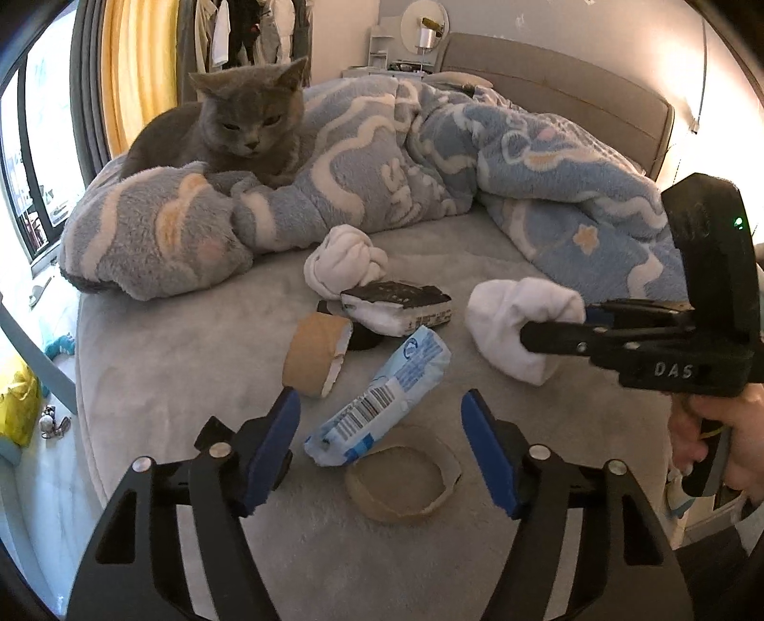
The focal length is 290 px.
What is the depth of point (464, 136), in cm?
29.9
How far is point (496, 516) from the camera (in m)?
0.114
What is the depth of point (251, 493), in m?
0.062
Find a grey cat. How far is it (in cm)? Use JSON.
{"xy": [245, 123], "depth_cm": 20.4}
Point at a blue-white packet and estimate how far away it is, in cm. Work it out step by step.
Pixel: (415, 369)
Edges: (366, 389), (399, 421)
Apparent size = √((399 − 366)² + (421 − 389)²) = 46 px
Actual size ≈ 1.8 cm
Depth = focal length × actual size / apparent size = 290 × 1.8 / 46 = 11.3 cm
